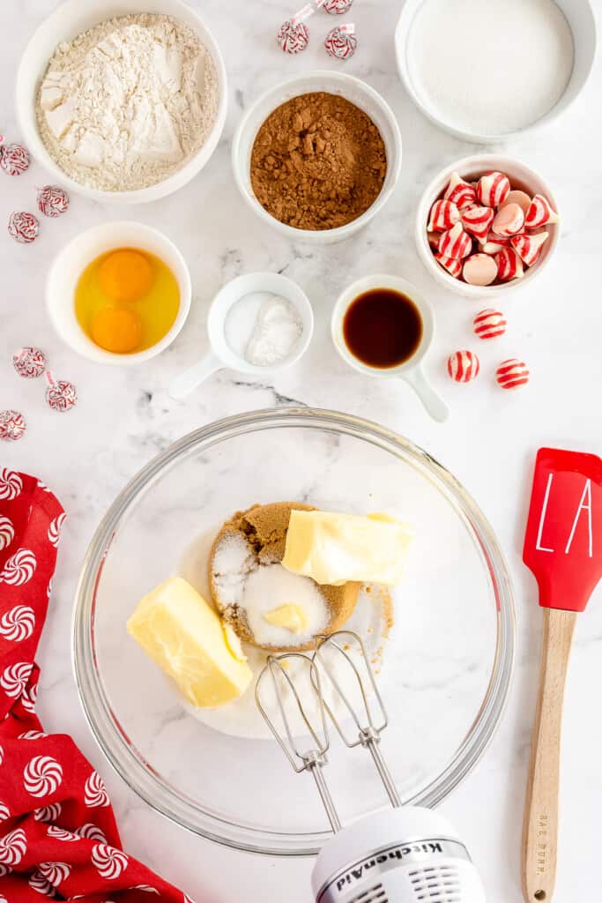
* **longer object the white measuring cup @ 412,362 vs the stick of butter @ 189,644:** white measuring cup
* **the small white bowl of salt @ 252,329 aperture needed (centimeters):** 7
* **the stick of butter @ 189,644 distance from viewpoint (centimeters):** 74
